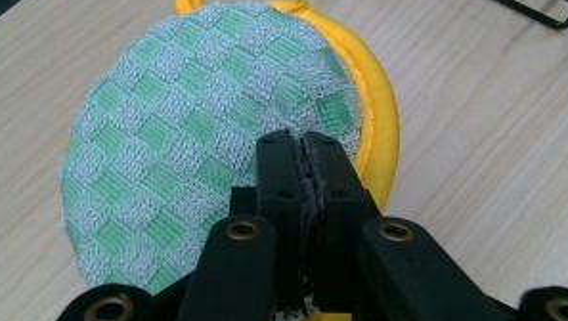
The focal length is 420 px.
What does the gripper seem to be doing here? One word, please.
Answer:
Grasping
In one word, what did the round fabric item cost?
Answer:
Unknown
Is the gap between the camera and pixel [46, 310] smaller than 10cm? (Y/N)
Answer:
N
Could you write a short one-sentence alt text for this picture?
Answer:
A black robot gripper reaches over a round green and grey checkered fabric pad with yellow edging on a light wood-look surface.
